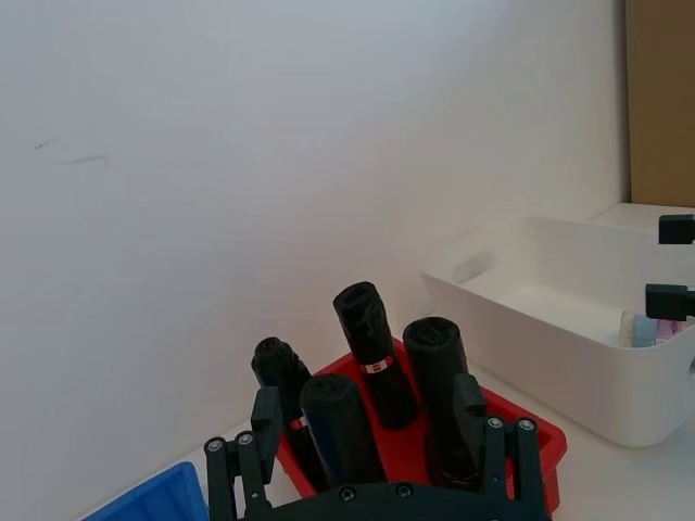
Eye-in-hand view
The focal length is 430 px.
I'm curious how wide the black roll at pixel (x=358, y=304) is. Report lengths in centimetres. Around 3.7 centimetres
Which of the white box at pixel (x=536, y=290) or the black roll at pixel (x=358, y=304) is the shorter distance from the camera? The black roll
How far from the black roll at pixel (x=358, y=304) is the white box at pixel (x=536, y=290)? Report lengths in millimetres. Around 339 millimetres
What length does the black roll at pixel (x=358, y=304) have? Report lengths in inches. Around 6.2 inches
